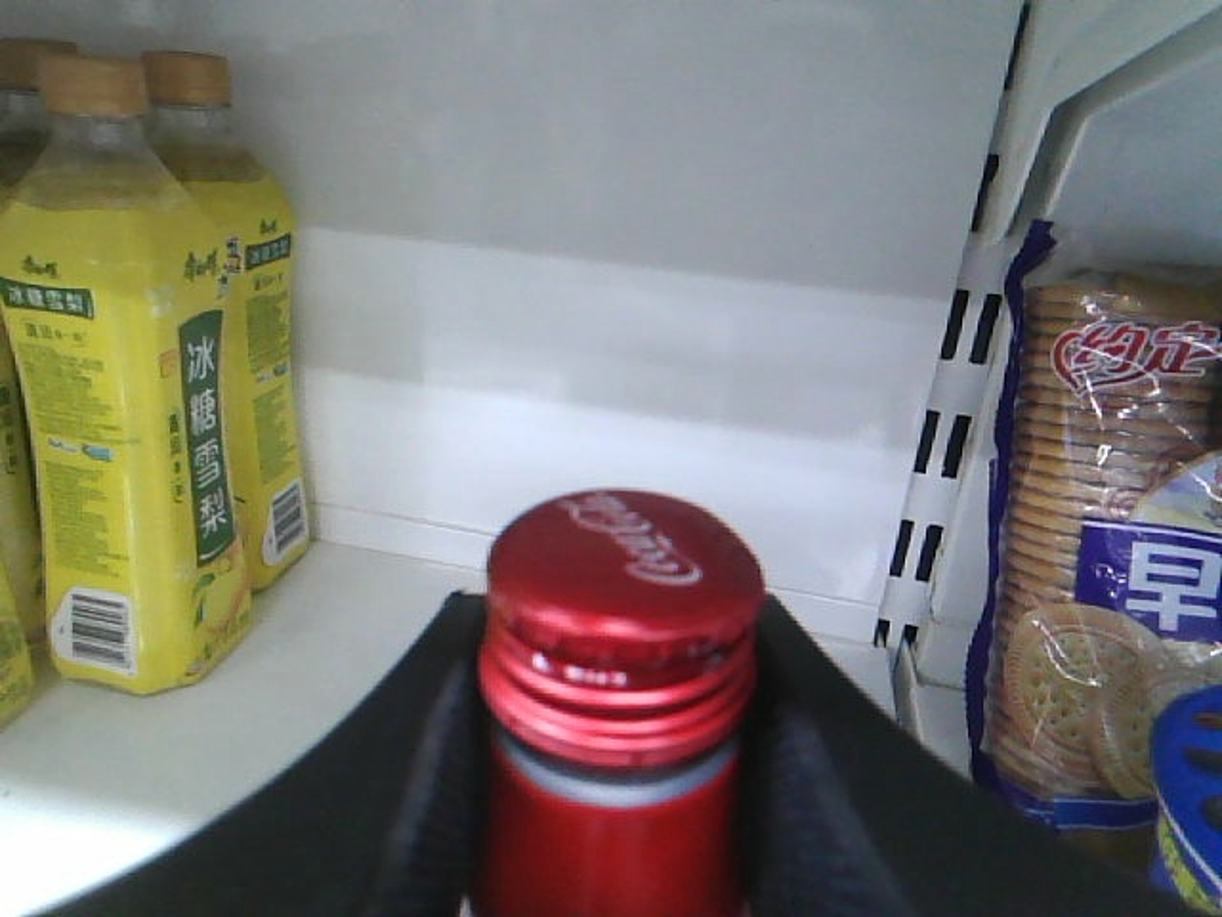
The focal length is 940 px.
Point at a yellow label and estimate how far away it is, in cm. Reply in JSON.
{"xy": [111, 295], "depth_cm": 29.1}
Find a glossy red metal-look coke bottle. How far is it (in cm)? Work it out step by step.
Pixel: (617, 658)
Edges: (488, 701), (744, 709)
Apparent size = √((744 − 488)² + (709 − 701)²) = 256 px
Physical size ≈ 2.6 cm
Depth = focal length × physical size / apparent size = 940 × 2.6 / 256 = 9.5 cm
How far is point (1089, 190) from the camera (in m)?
0.31
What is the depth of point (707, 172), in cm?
35.9
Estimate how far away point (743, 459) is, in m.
0.40
